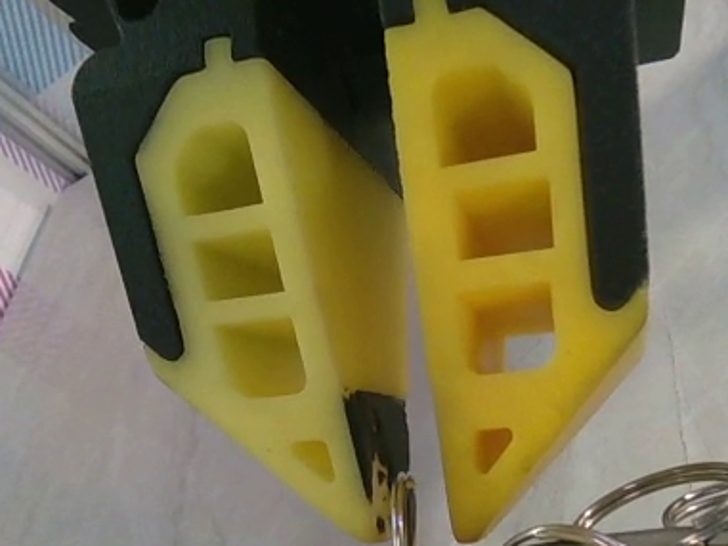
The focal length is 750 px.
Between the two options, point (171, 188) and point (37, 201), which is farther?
point (37, 201)

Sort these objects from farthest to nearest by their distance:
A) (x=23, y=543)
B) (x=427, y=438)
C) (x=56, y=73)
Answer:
1. (x=56, y=73)
2. (x=23, y=543)
3. (x=427, y=438)

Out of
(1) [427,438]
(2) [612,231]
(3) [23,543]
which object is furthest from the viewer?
(3) [23,543]

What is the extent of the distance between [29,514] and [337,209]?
0.49 metres

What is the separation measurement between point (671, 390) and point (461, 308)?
0.716 ft

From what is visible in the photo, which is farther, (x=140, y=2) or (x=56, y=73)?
(x=56, y=73)

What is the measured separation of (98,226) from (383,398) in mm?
670

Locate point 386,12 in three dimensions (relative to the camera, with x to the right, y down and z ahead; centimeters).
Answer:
(0.3, -2.8, 8.3)

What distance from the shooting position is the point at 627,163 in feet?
0.26

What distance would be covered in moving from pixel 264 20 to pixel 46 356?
1.978ft

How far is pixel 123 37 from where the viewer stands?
95 millimetres

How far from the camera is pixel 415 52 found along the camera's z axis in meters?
0.08

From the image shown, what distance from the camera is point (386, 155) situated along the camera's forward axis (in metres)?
0.13

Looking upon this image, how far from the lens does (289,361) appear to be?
0.10 m

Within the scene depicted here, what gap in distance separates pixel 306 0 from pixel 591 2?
0.04 meters

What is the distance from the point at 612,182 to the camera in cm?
7.9

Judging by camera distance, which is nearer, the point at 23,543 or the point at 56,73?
the point at 23,543

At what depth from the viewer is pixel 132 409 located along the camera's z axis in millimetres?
499

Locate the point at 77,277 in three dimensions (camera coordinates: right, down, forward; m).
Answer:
(-0.256, 0.005, 0.686)

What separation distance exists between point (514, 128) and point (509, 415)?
0.03 meters

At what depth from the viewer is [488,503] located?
88 millimetres

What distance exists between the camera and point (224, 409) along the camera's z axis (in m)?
0.10

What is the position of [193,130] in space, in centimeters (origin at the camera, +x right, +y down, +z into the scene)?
(-2.0, -1.7, 9.2)
